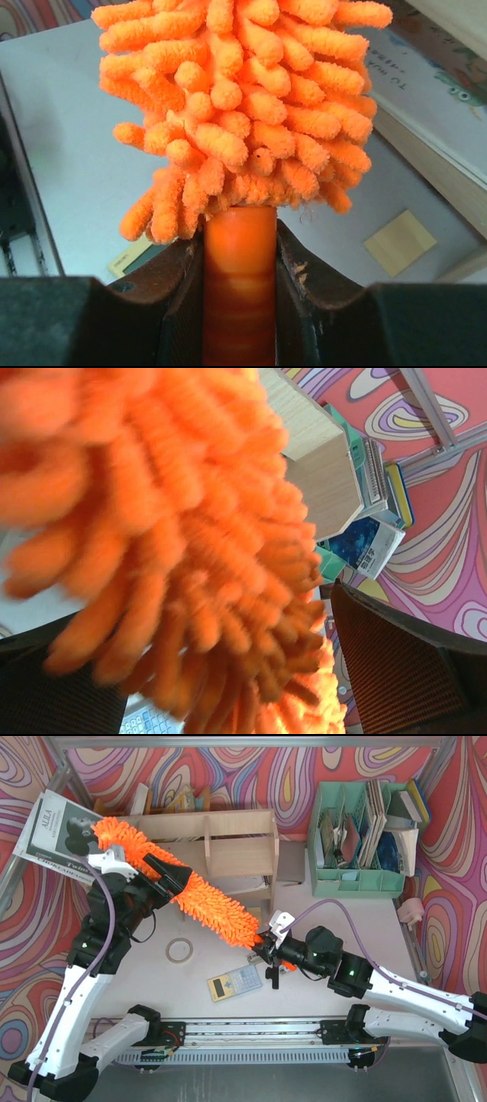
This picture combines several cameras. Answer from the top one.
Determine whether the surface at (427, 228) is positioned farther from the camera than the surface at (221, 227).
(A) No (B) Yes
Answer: (B)
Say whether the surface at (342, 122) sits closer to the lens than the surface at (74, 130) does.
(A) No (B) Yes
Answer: (B)
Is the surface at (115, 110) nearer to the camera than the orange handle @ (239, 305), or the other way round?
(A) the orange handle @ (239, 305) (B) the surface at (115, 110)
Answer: (A)
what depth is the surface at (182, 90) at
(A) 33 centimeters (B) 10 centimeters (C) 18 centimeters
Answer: (B)
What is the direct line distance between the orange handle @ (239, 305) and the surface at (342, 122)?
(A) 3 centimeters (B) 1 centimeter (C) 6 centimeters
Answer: (C)
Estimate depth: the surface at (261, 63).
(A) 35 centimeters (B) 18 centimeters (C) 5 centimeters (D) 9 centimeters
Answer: (D)
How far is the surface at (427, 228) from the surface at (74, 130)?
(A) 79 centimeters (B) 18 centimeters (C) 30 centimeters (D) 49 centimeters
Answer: (D)
